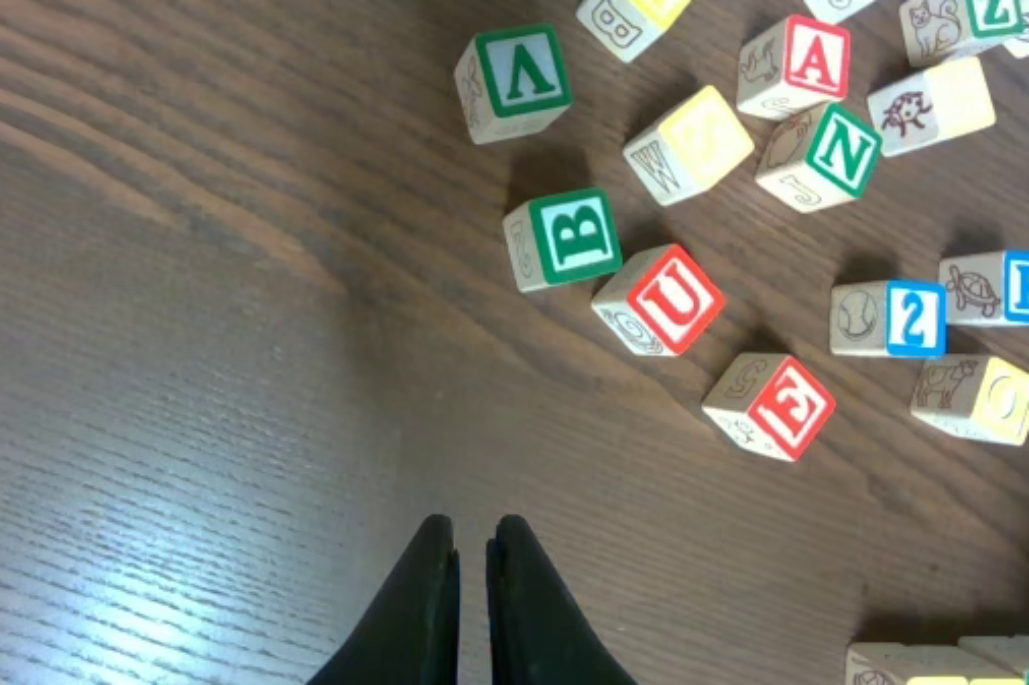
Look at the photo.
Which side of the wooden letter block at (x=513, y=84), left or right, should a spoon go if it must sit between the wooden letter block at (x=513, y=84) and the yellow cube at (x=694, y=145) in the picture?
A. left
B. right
B. right
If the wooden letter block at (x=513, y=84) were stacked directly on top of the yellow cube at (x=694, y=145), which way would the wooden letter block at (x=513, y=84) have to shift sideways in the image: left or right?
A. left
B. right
B. right
